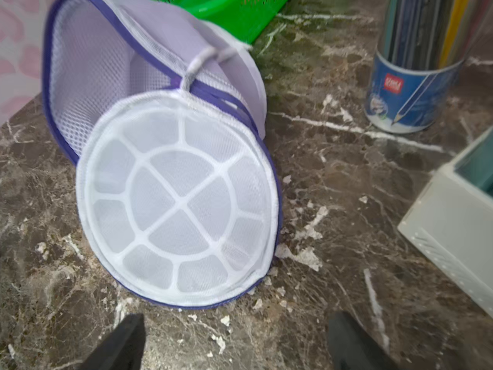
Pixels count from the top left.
> Could you estimate how far the laundry bag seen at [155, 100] is from the fingertips of the gripper? Answer in cm.
Around 15.1 cm, I'd say.
